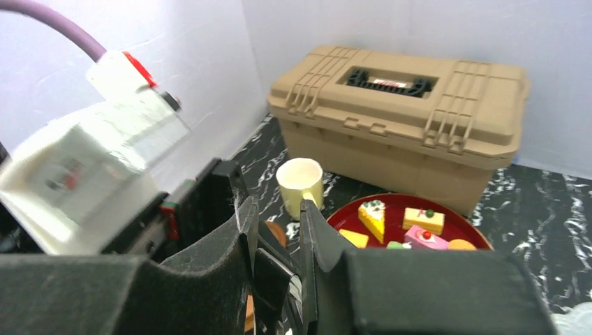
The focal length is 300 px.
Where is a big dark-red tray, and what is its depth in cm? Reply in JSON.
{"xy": [459, 229], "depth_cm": 54.2}
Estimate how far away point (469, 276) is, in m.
0.032
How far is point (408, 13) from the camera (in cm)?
60.6
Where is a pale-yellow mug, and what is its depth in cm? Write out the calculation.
Position in the image: (299, 174)
Edge pixels: (280, 193), (322, 182)
Apparent span = √((322 − 280)² + (193 − 182)²) = 43 px
Actual span ≈ 7.9 cm
Depth = focal length × actual span / apparent span = 300 × 7.9 / 43 = 55.1 cm
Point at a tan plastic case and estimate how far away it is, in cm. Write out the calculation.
Position in the image: (422, 144)
Edge pixels: (268, 101), (519, 145)
Apparent span = √((519 − 268)² + (145 − 101)²) = 255 px
Actual span ≈ 42.7 cm
Depth = focal length × actual span / apparent span = 300 × 42.7 / 255 = 50.2 cm
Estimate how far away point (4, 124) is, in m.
0.420
